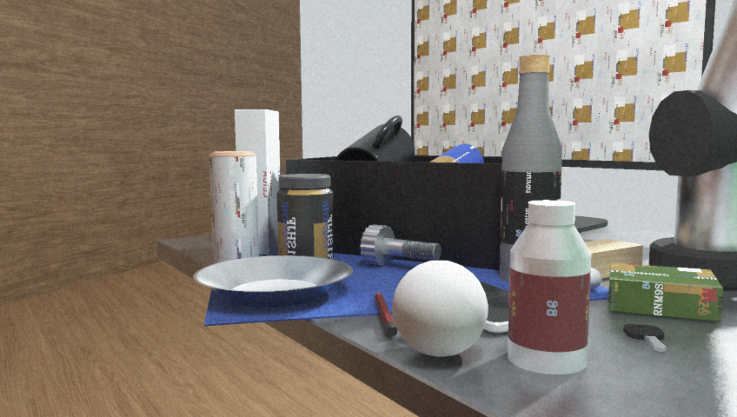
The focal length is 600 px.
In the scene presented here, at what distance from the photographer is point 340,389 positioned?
6.636 ft

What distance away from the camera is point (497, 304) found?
20.31 inches

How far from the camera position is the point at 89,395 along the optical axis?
6.519 ft

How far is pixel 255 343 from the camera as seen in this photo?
247.2cm

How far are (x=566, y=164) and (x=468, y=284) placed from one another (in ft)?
2.07

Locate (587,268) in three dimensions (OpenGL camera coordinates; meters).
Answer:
(0.141, -0.039, -0.390)

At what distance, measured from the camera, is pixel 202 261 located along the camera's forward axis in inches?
29.36

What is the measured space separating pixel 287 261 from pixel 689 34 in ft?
2.04

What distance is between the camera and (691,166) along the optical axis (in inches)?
23.65

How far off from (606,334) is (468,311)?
0.14 metres

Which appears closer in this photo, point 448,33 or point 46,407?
point 448,33

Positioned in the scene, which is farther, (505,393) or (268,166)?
(268,166)

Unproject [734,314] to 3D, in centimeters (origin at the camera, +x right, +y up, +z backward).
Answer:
(31.3, -9.1, -51.5)

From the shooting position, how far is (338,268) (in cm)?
61.0

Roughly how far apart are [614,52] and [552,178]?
399 mm

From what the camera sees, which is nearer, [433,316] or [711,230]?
[433,316]

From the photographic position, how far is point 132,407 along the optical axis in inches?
74.67
